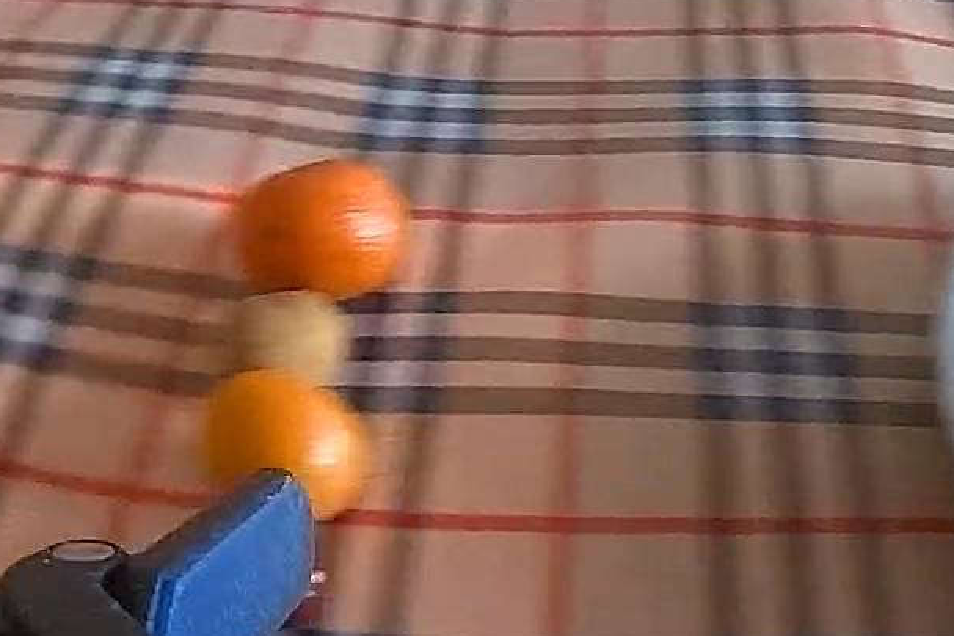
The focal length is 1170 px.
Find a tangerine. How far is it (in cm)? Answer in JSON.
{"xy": [322, 228], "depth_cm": 27.3}
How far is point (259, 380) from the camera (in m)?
0.237
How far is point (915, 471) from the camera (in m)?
0.264
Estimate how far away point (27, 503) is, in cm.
23.5
